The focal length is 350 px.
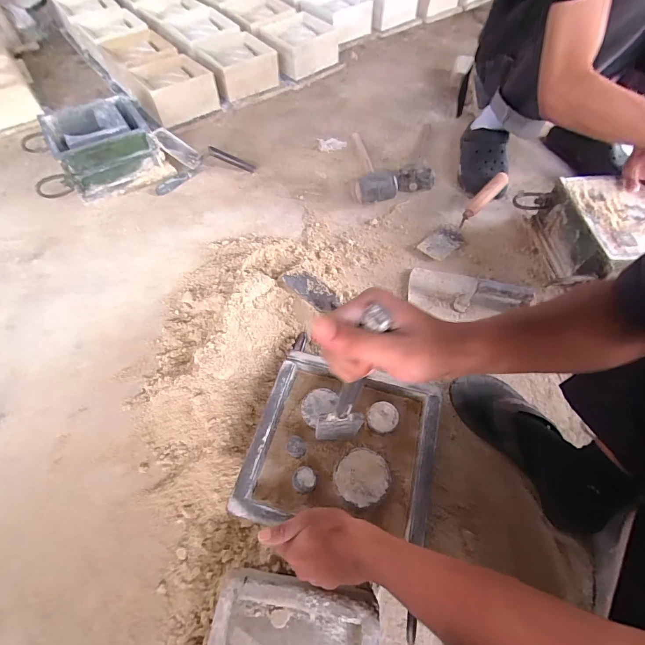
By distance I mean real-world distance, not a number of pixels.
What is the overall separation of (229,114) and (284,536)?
1114 mm

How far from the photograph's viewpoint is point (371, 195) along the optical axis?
2.884 feet

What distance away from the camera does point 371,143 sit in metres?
1.009

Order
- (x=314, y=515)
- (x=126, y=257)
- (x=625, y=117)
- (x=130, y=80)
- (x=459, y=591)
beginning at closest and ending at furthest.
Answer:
(x=459, y=591)
(x=314, y=515)
(x=625, y=117)
(x=126, y=257)
(x=130, y=80)

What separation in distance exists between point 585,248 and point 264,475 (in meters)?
0.743

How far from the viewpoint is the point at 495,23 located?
876mm

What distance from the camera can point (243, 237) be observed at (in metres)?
0.823

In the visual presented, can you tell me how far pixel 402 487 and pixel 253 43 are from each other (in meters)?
1.282

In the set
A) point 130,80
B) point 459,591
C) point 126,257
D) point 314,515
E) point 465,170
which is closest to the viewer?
point 459,591

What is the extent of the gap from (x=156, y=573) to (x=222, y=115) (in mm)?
1125

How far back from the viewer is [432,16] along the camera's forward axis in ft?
4.963

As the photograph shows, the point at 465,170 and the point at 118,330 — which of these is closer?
the point at 118,330

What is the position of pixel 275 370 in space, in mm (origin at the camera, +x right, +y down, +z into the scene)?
(-82, 84, 605)

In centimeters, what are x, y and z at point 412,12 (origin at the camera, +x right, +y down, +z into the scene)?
(39.2, -134.9, 150.7)

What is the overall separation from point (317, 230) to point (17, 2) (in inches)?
53.97

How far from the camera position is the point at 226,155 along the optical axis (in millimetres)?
911

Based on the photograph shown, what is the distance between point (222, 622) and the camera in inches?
15.63

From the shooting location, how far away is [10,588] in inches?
19.52

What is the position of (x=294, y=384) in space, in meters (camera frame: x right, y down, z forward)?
(-0.044, 0.099, 0.550)

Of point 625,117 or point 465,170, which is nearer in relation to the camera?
point 625,117

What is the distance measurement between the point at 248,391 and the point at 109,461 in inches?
10.18

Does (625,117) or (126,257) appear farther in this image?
(126,257)

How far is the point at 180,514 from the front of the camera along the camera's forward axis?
0.535 m
